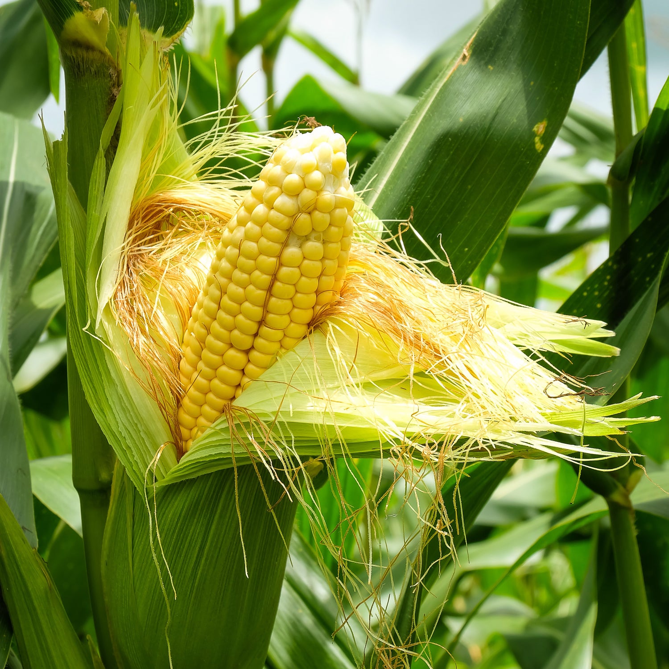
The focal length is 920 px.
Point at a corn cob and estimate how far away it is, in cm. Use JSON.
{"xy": [269, 275], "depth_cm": 38.2}
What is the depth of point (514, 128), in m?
0.465
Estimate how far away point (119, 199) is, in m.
0.398
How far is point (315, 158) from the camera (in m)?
0.378
